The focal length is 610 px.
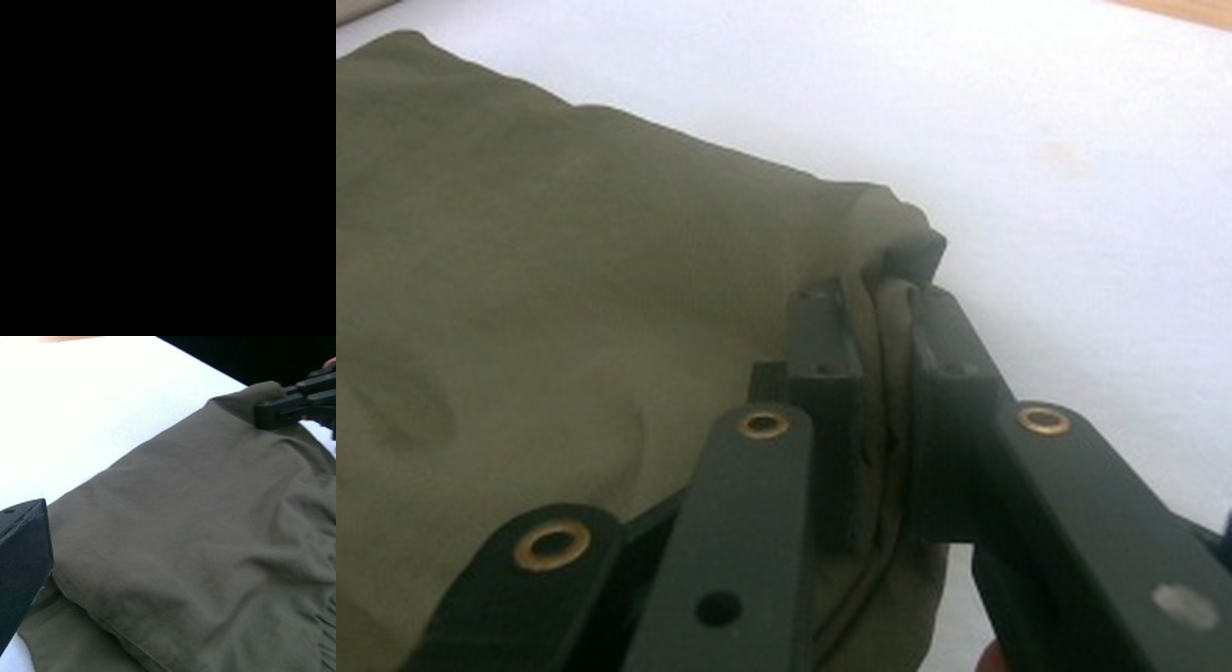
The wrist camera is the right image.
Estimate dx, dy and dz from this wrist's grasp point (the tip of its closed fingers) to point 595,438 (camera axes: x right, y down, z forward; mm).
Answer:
(-57, 16, 25)

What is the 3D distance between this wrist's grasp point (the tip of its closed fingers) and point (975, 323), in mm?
83

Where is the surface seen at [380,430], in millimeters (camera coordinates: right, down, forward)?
(-94, 22, 147)

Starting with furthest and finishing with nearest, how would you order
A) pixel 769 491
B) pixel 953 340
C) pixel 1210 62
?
pixel 1210 62 > pixel 953 340 > pixel 769 491

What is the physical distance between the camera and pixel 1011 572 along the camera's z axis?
0.224 feet

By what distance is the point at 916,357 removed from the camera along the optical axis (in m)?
0.086

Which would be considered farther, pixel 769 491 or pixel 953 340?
pixel 953 340

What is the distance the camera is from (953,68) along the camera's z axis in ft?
0.893

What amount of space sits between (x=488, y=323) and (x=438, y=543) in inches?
2.48

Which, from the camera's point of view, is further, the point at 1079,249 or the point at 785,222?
the point at 1079,249

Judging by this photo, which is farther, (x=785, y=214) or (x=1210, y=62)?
(x=1210, y=62)

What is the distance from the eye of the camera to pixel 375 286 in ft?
0.585

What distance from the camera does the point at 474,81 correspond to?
8.08 inches

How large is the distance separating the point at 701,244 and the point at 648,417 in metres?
0.044

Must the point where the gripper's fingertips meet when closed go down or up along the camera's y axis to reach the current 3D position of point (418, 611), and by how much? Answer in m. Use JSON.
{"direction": "down", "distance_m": 0.043}

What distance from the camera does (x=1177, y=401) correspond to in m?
0.159

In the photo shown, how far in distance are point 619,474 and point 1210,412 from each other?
15.2 centimetres

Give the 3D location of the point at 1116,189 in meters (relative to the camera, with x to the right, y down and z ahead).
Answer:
(0.121, -0.054, 0.214)

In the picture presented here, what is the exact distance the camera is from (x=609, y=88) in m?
0.282

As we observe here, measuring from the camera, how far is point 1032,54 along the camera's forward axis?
0.903 ft

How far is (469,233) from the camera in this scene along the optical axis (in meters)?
0.182

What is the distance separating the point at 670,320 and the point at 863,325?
2.58 inches

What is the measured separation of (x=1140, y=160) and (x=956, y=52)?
4.12 inches

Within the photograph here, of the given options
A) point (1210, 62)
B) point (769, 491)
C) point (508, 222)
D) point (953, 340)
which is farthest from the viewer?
point (1210, 62)

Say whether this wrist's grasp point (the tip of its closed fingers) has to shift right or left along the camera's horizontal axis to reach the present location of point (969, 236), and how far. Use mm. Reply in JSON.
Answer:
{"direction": "right", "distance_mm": 48}

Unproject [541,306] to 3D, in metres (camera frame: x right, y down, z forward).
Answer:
(-0.064, -0.008, 0.165)
